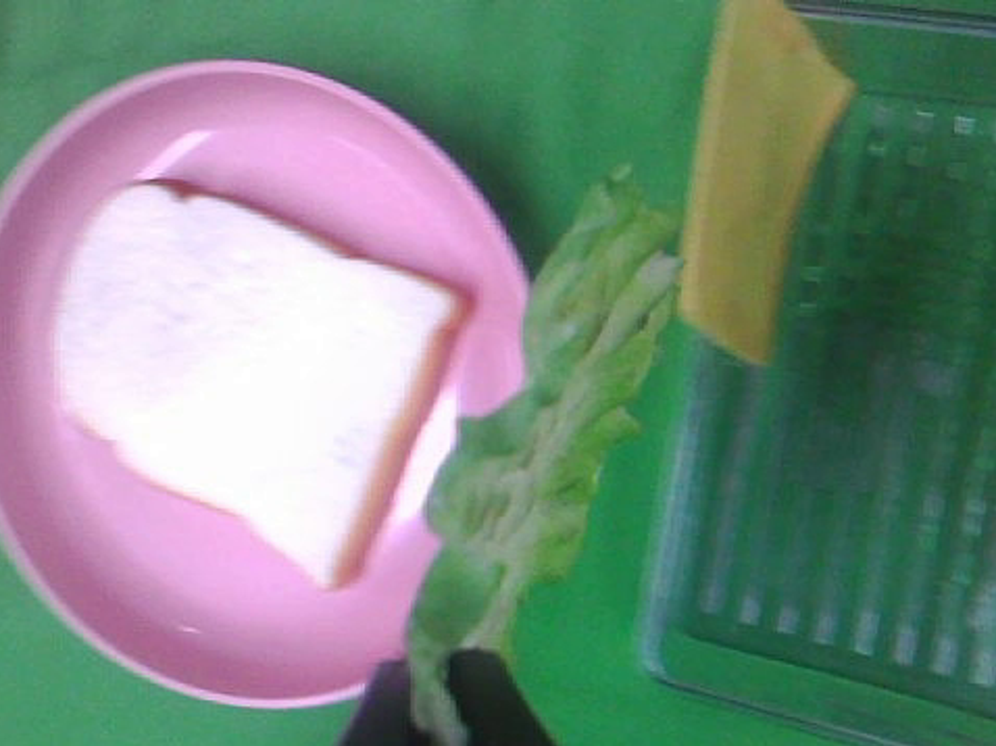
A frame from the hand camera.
Is the white bread slice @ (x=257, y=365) narrow enough for the jaws at an opening of 0.04 metres? Reply YES or NO.

NO.

For the white bread slice @ (x=257, y=365) to reach the location of the plate @ (x=155, y=574), what distances along the camera's left/right, up/down and forward/back are needed?

Left by 0.042 metres, down by 0.072 metres and forward by 0.033 metres.

